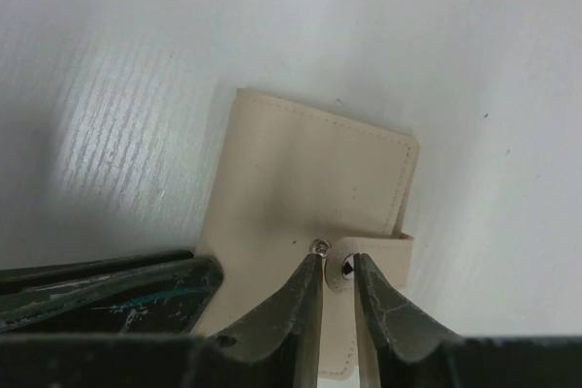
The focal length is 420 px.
fingertip approach distance the tan card holder @ (313,178) (centimeters)	3.3
sideways move to the tan card holder @ (313,178) (centimeters; count right as positive)	-0.9
